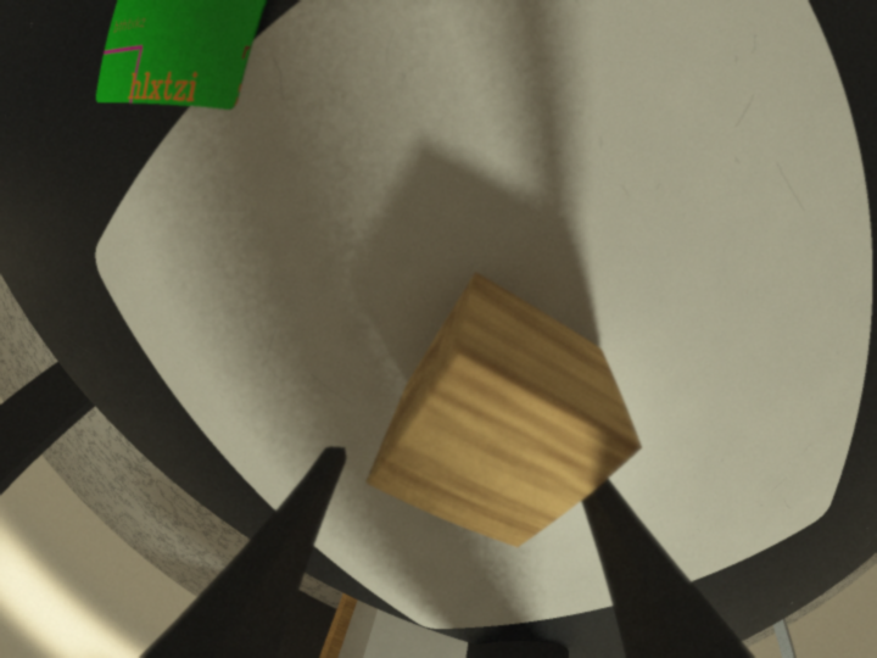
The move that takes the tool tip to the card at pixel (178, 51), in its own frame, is 0.091 m to the left, 0.128 m up and 0.007 m forward.
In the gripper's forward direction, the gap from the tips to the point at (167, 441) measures 0.051 m.
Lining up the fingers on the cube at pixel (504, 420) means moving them 0.008 m to the right and 0.027 m up.
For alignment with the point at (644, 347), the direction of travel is right.
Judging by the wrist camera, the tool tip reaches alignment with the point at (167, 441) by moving down.
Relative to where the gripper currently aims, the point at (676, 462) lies 0.084 m to the right and 0.018 m down.
